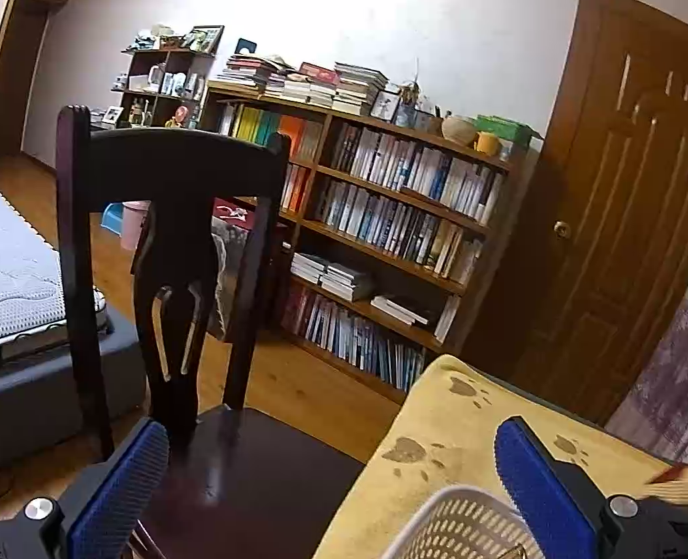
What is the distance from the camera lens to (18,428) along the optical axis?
2.514 feet

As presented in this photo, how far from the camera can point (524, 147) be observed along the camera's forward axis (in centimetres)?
146.6

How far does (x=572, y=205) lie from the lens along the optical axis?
150.9cm

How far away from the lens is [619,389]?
1486mm

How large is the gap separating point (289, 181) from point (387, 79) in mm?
677

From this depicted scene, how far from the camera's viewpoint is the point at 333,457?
0.76 metres

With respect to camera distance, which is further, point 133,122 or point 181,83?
point 133,122

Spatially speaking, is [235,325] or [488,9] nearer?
[235,325]

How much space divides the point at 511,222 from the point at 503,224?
0.05m

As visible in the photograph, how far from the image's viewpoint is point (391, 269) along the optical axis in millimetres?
1888

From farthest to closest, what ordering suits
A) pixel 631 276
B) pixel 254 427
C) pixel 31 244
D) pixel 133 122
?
pixel 133 122
pixel 631 276
pixel 31 244
pixel 254 427

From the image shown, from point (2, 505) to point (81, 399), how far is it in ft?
2.20

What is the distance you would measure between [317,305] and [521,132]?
3.881 ft

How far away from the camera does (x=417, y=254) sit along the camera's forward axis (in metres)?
1.70

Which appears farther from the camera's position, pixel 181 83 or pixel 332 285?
pixel 181 83

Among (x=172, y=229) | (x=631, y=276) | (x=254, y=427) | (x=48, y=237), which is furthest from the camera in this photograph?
(x=48, y=237)

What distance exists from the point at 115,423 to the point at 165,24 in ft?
9.40

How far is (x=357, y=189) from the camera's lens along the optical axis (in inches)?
70.18

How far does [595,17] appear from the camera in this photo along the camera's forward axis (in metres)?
1.27

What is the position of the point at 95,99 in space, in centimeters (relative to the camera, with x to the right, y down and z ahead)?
(-227.8, -172.4, 303.7)

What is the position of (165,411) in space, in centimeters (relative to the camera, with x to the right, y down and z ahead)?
(-30.8, 22.4, 63.3)

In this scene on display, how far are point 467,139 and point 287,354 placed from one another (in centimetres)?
123.0

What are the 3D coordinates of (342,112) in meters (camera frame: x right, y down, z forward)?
(-0.003, -0.721, 1.670)
